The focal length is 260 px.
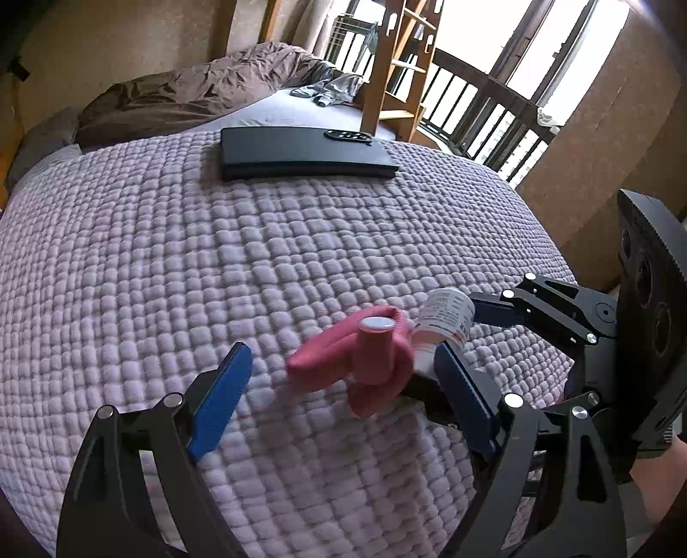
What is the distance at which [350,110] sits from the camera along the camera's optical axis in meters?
1.28

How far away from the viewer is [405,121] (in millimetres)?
1229

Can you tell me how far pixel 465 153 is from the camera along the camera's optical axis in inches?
62.72

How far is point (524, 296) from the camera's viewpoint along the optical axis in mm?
114

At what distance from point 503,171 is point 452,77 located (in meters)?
0.84

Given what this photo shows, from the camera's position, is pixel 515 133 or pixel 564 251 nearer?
pixel 564 251

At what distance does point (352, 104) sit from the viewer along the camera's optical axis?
132.3 centimetres

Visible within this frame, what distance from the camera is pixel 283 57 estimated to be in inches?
49.69

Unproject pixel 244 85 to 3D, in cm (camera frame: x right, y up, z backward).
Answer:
(-52.3, 108.0, -108.7)

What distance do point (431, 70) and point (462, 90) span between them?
0.29 meters

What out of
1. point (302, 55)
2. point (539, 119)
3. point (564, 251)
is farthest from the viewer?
point (302, 55)

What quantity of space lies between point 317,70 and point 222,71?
611mm

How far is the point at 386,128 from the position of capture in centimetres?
127.5

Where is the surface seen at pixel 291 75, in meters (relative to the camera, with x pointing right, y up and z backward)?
(-0.306, 1.327, -1.299)

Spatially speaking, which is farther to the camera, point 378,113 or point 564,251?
point 378,113

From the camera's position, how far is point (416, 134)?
1692mm

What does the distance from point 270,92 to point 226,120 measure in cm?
47.5

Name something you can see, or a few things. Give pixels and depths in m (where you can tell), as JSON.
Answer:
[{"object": "flat black case", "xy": [301, 155]}, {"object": "bottle", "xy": [447, 322]}, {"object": "wooden ladder", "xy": [395, 65], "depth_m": 0.797}, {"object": "lilac quilt", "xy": [215, 279]}, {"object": "knotted pink roll", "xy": [365, 361]}]
